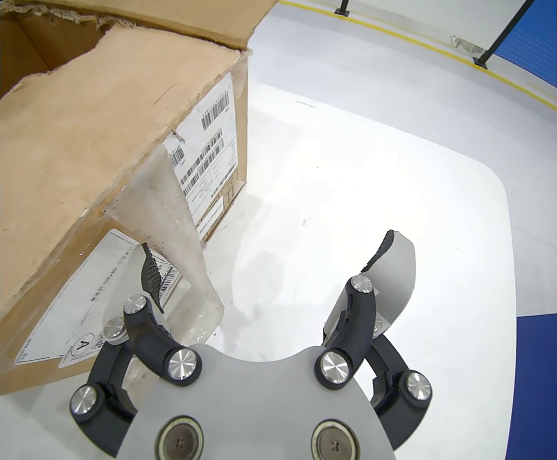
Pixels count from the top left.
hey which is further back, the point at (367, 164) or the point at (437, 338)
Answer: the point at (367, 164)
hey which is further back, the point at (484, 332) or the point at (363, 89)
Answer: the point at (363, 89)
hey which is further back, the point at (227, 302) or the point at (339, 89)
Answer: the point at (339, 89)
